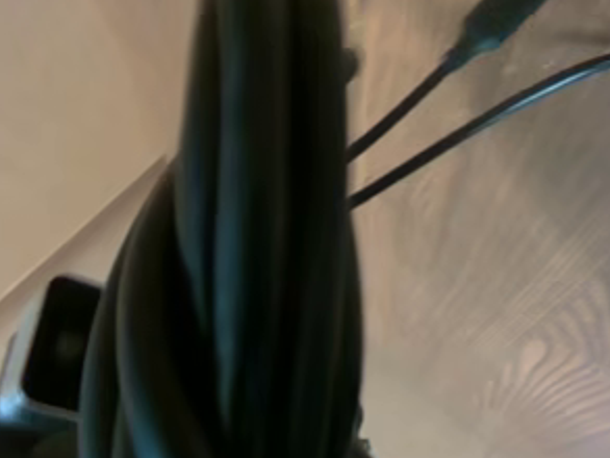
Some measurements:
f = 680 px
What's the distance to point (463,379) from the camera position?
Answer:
0.730 metres
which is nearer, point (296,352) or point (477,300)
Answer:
point (296,352)
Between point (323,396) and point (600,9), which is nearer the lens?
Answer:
point (323,396)
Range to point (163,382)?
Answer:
0.069 metres
